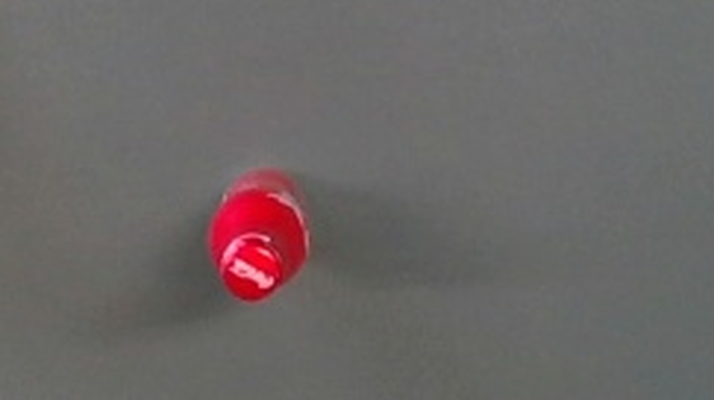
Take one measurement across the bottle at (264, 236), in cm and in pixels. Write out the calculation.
True size ≈ 5.1 cm
Endpoints: (210, 236), (307, 236)
Size in pixels = 307 - 210 = 97 px
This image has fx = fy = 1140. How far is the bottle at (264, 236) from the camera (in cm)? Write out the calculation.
Depth = focal length * true size / size in pixels = 1140 * 5.1 / 97 = 59.9 cm
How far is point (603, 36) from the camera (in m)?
0.681
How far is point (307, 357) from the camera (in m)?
0.693
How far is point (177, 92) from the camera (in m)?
0.693
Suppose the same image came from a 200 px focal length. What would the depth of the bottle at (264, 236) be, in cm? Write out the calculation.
Depth = focal length * true size / size in pixels = 200 * 5.1 / 97 = 10.5 cm
